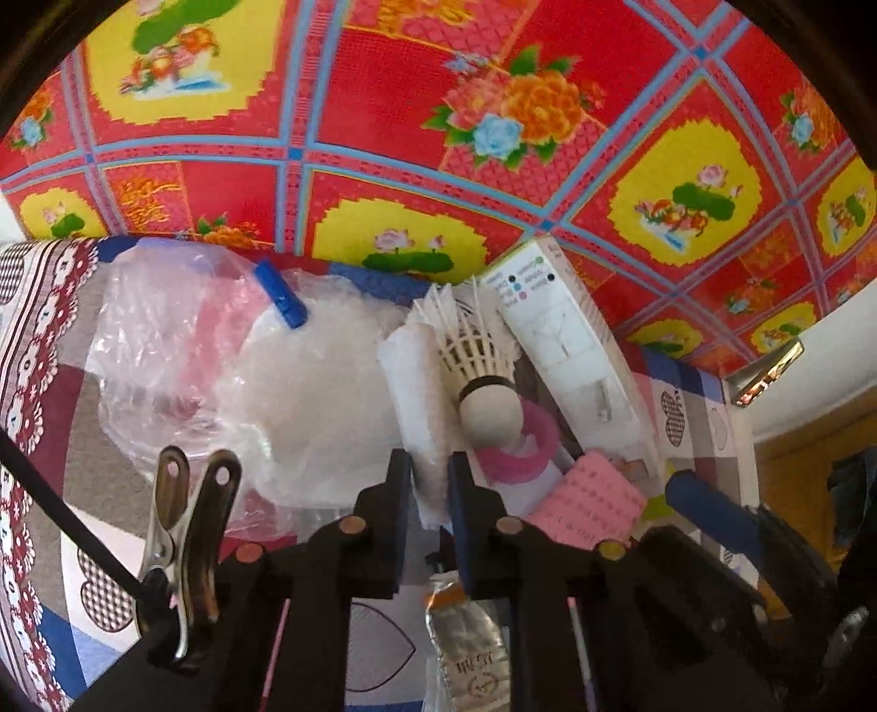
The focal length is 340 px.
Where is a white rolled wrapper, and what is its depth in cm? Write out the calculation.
Location: (414, 384)
Opposite edges: (399, 427), (456, 412)
Apparent span = sqrt((456 - 399)**2 + (427 - 412)**2) = 59 px
Actual span ~ 2.2 cm
Depth = focal length * actual span / apparent span = 340 * 2.2 / 59 = 12.7 cm
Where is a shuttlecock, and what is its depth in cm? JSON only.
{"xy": [482, 378], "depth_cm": 13.6}
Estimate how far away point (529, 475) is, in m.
0.16
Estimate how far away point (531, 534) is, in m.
0.07
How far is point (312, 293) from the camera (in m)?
0.17
